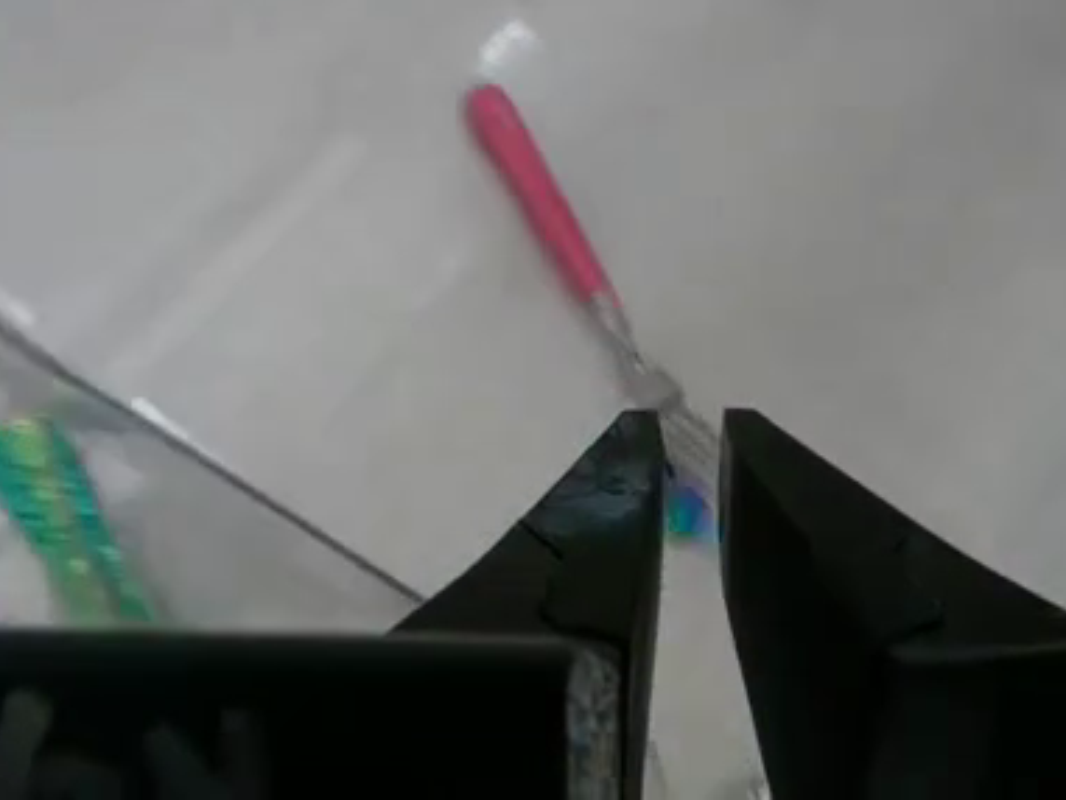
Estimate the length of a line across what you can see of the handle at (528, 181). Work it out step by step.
Real size ≈ 9.8 cm
Edges: (476, 87), (594, 299)
Size in the image = √((594 - 476)² + (299 - 87)²) = 243 px
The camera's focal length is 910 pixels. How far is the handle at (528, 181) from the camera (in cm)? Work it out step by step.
Distance = focal length · real size / size in the image = 910 · 9.8 / 243 = 36.7 cm
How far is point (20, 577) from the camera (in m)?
0.272
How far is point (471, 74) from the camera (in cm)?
37.1
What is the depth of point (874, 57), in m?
0.467
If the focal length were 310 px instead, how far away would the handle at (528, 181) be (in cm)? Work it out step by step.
Distance = focal length · real size / size in the image = 310 · 9.8 / 243 = 12.5 cm
